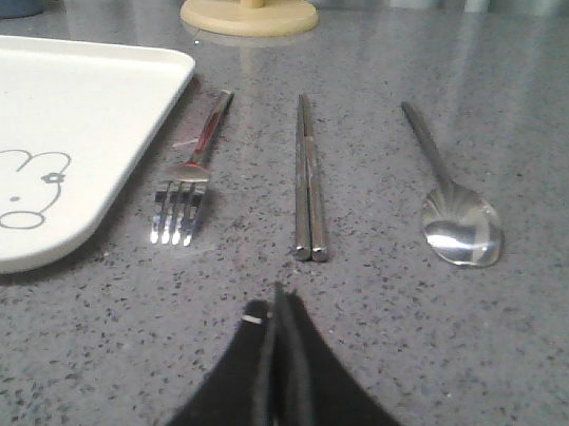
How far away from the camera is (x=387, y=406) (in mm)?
170

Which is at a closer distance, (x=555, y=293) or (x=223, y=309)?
(x=223, y=309)

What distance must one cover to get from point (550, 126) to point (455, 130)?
0.230 ft

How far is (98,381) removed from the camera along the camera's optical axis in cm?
17.0

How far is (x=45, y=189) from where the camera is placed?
257 mm

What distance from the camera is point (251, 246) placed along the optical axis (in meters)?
0.232

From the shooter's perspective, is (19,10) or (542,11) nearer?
(19,10)

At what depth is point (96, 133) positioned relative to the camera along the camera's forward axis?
0.311 m

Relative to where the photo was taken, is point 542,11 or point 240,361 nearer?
point 240,361

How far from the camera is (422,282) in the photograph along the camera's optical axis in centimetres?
22.0

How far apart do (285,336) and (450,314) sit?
0.424 ft

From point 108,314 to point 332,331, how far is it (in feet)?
0.273

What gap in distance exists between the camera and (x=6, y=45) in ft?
1.360

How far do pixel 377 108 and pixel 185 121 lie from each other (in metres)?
0.137

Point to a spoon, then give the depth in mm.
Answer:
(452, 198), 273 mm

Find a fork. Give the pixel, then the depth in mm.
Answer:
(188, 172), 253 mm

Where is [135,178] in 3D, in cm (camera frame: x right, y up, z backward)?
(-7.9, 1.8, -27.3)

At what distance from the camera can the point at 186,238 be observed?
23.3 centimetres

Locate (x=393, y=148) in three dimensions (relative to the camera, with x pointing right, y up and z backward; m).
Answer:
(0.067, 0.040, -0.322)
